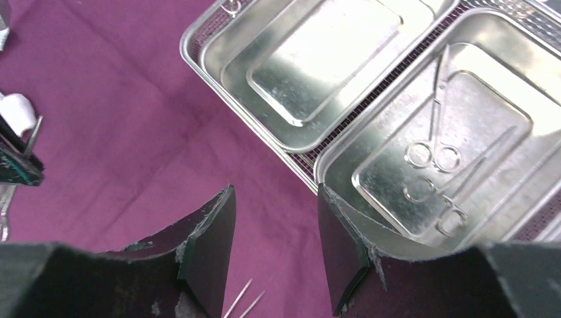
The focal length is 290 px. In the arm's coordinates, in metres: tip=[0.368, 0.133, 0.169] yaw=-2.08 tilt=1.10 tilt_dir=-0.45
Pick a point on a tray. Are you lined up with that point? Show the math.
Tray: at (503, 93)
Spot straight below the gripper: (293, 206)
Error right in the picture ~ 0.216 m
Error up in the picture ~ 0.112 m
Picture right, in the arm's axes = (cos(yaw), sin(yaw)) = (cos(-2.08), sin(-2.08)) = (-0.487, -0.873)
Picture up, in the arm's axes = (-sin(yaw), cos(yaw)) = (0.873, -0.487)
Move = error right * picture right + error up * picture up = 0.216 * (-0.487, -0.873) + 0.112 * (0.873, -0.487) = (-0.007, -0.243) m
Goal = tip + move = (0.368, 0.133) + (-0.007, -0.243) = (0.361, -0.110) m
Distance to move = sqrt((-0.007)**2 + (-0.243)**2) = 0.243 m
Lined up (within 0.02 m)? 0.243 >= 0.02, so no
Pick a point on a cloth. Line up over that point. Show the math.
Cloth: at (145, 145)
Spot straight below the gripper: (293, 206)
Error right in the picture ~ -0.175 m
Error up in the picture ~ 0.071 m
Picture right, in the arm's axes = (cos(yaw), sin(yaw)) = (cos(-2.08), sin(-2.08)) = (-0.487, -0.873)
Picture up, in the arm's axes = (-sin(yaw), cos(yaw)) = (0.873, -0.487)
Move = error right * picture right + error up * picture up = -0.175 * (-0.487, -0.873) + 0.071 * (0.873, -0.487) = (0.147, 0.118) m
Goal = tip + move = (0.368, 0.133) + (0.147, 0.118) = (0.515, 0.251) m
Distance to move = sqrt(0.147**2 + 0.118**2) = 0.189 m
Lined up already (within 0.02 m)? 0.189 >= 0.02, so no
